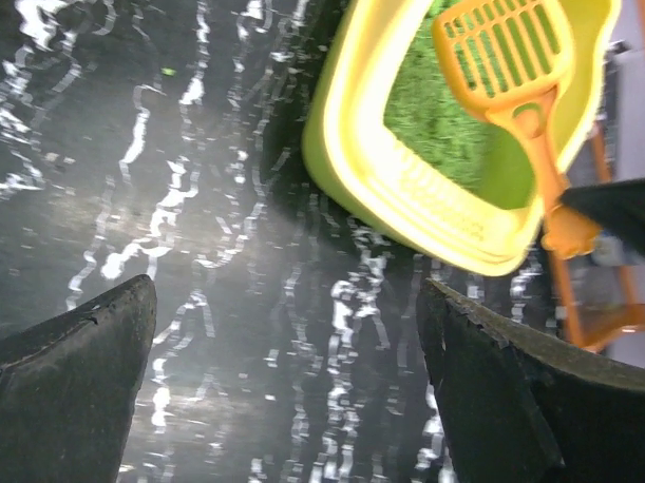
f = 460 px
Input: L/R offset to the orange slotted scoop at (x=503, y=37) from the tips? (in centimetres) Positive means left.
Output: -17.4
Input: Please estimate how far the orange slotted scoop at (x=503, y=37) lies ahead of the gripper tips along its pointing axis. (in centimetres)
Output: 27.6
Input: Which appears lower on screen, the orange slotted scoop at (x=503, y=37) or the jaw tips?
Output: the jaw tips
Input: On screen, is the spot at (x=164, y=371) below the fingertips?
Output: yes
